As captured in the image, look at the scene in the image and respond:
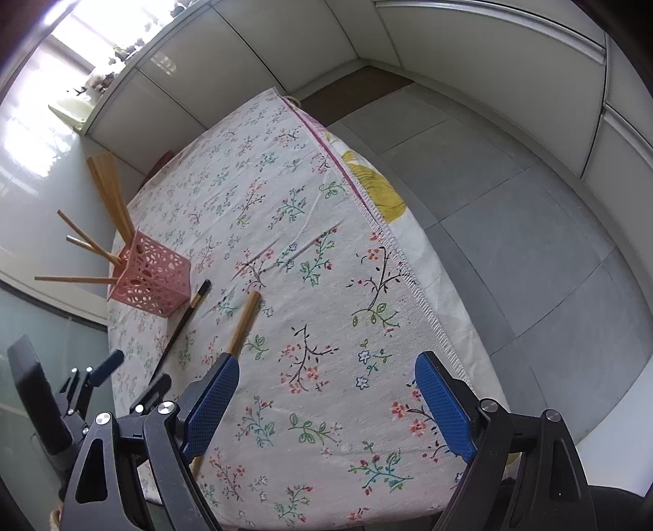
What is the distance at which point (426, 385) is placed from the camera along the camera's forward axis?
0.320 ft

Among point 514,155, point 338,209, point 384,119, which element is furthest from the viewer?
point 384,119

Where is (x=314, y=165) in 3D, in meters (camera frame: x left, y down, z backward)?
(0.015, -0.136, -0.260)

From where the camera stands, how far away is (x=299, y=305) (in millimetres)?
207

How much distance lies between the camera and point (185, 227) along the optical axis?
372 millimetres

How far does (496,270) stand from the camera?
41.5 centimetres

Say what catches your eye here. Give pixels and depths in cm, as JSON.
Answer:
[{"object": "basket", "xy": [151, 282], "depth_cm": 24.4}, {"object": "grey tiled floor", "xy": [530, 245], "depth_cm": 39.0}]

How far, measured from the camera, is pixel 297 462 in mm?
159

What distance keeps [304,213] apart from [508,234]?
0.440 meters

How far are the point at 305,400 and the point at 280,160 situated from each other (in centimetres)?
28.7

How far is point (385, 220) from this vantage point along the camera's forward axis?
0.631 feet

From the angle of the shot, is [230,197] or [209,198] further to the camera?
[209,198]

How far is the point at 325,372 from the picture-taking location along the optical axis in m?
0.177

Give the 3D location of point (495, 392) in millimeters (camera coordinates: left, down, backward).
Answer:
(-101, 64, -118)

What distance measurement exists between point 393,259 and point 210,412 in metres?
0.150

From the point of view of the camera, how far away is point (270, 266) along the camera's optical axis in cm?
23.9

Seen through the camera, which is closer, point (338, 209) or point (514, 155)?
point (338, 209)

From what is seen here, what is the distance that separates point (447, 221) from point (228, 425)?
0.536 metres
